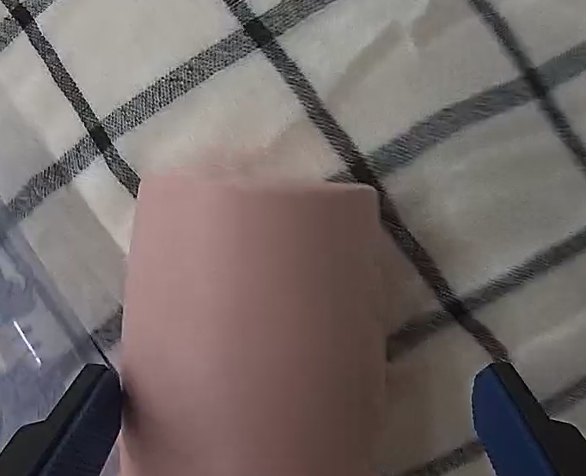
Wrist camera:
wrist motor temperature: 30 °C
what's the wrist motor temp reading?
30 °C

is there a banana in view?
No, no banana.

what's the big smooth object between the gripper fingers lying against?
It's on a checked cloth.

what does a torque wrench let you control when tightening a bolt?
The tightening torque

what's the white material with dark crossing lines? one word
Cloth

How far back from the lens is point 405,468 (centimeters)?
Approximately 17.1 centimetres

Which is nearer to us in this shot, point 51,455 or point 156,11?
Point 51,455

How far does the pink cup seen at 253,386 lie from the point of view of this shot (centimeters)?
Approximately 10.6 centimetres

